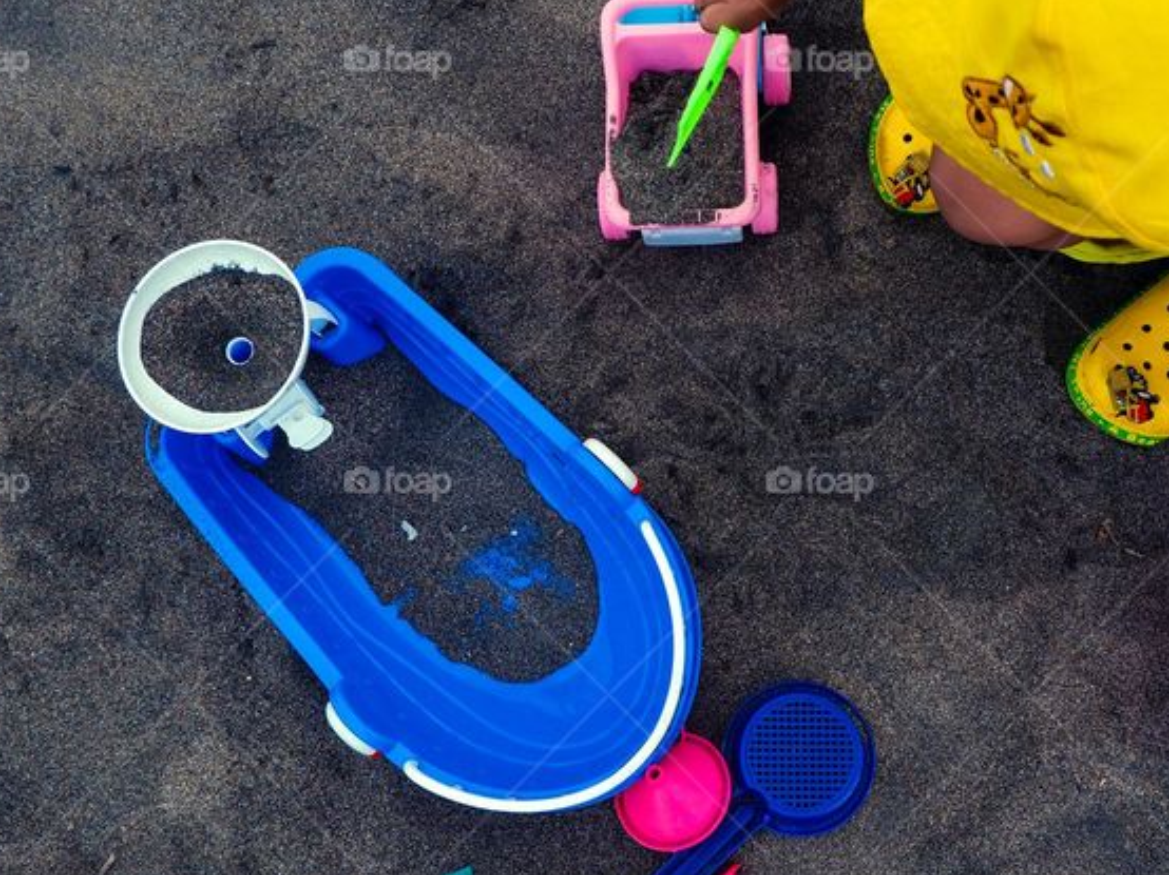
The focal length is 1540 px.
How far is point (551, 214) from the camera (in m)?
1.04
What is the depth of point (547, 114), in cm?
105.2
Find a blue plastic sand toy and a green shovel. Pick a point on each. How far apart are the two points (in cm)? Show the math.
Blue plastic sand toy: at (382, 646), depth ≈ 99.0 cm
Green shovel: at (703, 89), depth ≈ 85.4 cm
Difference in the image plane ≈ 39.2 cm
Depth difference = 99.0 - 85.4 = 13.6 cm
Distance = sqrt(difference in the image plane^2 + depth difference^2) = sqrt(39.2^2 + 13.6^2) = 41.5 cm
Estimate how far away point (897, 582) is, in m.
1.01
